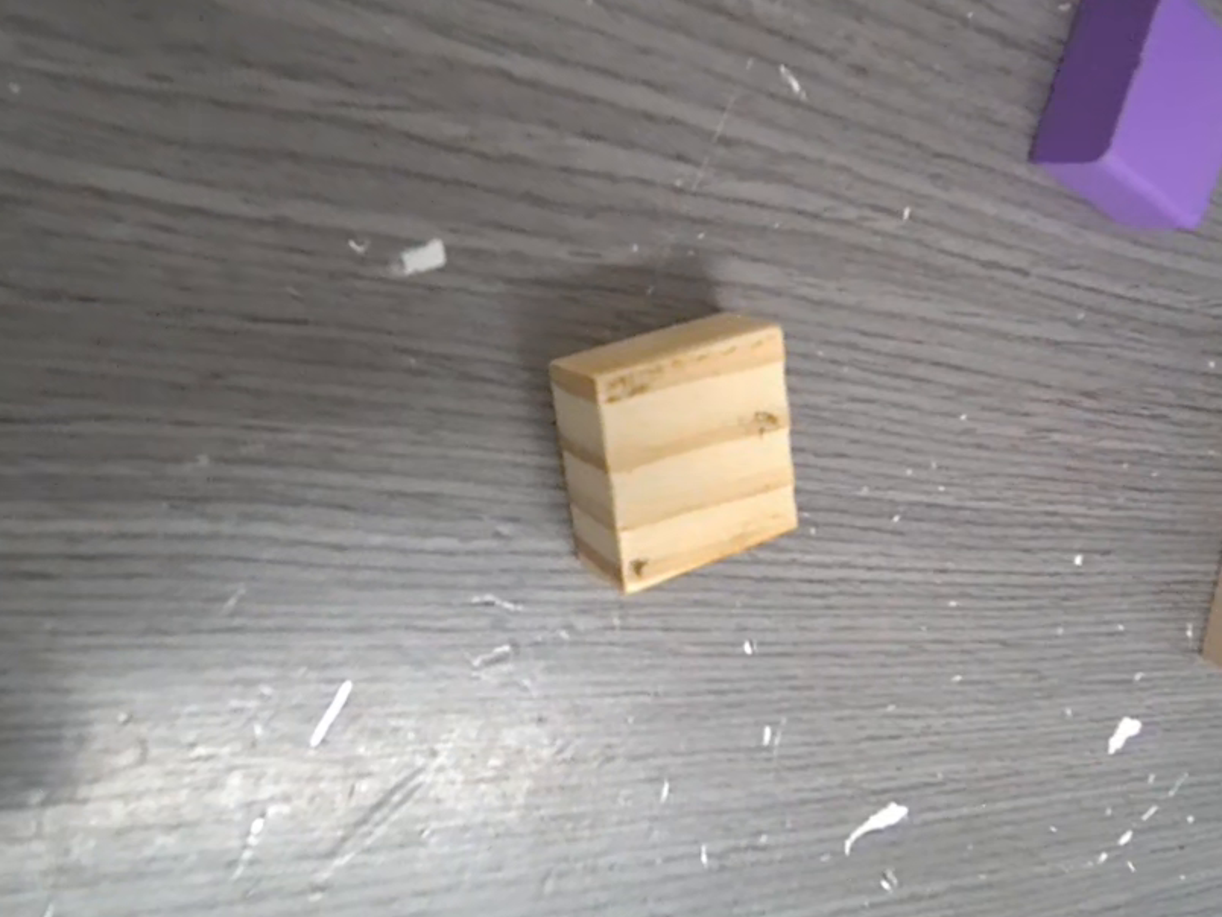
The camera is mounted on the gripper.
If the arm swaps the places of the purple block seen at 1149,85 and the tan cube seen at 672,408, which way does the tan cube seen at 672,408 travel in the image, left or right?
right
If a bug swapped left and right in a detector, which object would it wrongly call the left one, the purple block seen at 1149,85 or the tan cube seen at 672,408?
the purple block
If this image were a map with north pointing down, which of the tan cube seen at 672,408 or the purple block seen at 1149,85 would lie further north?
the tan cube
